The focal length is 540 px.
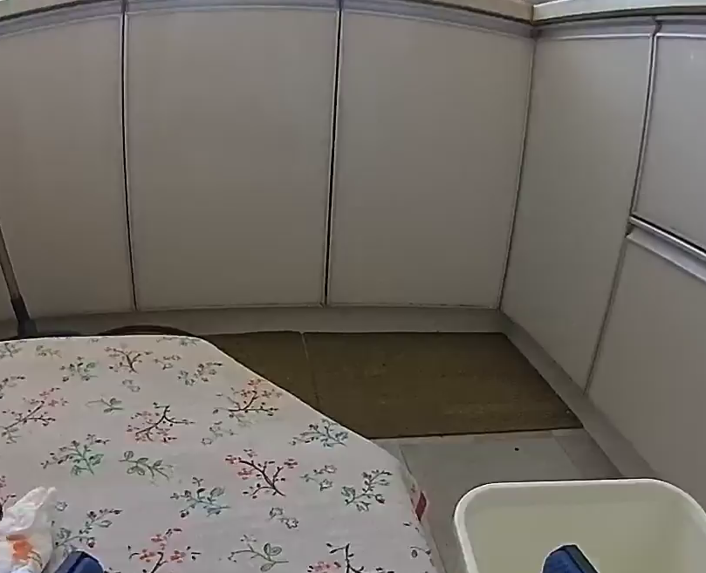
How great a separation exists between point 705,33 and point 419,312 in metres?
0.843

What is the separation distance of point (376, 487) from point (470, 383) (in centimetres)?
71.5

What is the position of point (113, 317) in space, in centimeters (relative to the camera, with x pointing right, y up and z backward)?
(-50.8, -5.1, -107.2)

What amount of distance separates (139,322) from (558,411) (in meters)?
0.880

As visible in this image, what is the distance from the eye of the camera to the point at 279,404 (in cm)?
48.0

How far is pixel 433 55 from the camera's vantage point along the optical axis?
39.44 inches

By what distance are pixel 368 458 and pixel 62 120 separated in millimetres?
899

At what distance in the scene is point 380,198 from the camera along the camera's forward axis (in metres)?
1.087

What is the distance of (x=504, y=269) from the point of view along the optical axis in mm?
1187

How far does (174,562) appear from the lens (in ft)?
0.922

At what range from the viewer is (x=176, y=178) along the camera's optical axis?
99.8cm

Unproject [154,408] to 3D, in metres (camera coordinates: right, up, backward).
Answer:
(-0.172, -0.101, -0.436)

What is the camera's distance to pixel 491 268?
1182mm

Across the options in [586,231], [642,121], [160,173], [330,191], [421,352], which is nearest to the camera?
[642,121]

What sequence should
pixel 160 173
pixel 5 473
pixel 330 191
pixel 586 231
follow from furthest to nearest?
pixel 330 191
pixel 160 173
pixel 586 231
pixel 5 473

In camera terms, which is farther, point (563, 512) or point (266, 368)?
point (266, 368)

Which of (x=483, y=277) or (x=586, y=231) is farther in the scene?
(x=483, y=277)

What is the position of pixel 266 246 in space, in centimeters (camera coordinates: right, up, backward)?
(-17.2, 8.4, -108.2)

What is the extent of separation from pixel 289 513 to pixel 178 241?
2.657 ft

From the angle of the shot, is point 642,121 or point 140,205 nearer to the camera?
point 642,121

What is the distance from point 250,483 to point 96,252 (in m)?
0.820

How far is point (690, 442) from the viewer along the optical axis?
0.596m

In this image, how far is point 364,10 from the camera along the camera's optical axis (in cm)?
95.0
